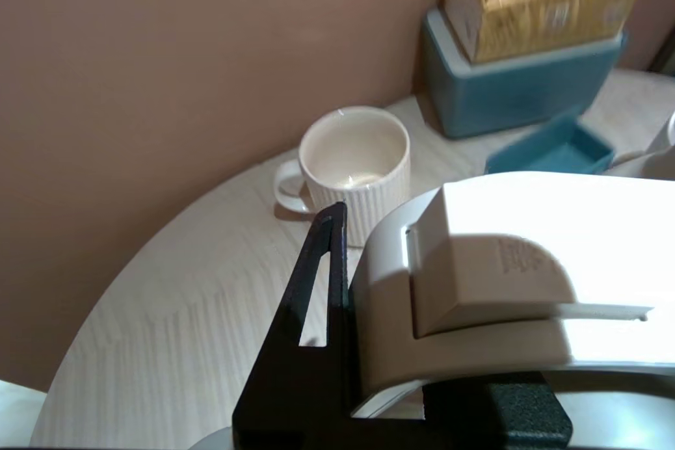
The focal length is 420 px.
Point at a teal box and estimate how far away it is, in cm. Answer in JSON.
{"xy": [508, 93], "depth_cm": 41.5}
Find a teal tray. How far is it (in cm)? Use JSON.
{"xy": [560, 148], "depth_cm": 43.4}
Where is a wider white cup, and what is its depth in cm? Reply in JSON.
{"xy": [352, 161], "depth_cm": 41.9}
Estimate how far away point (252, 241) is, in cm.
45.5
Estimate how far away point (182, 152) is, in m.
0.440
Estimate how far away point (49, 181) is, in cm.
39.6
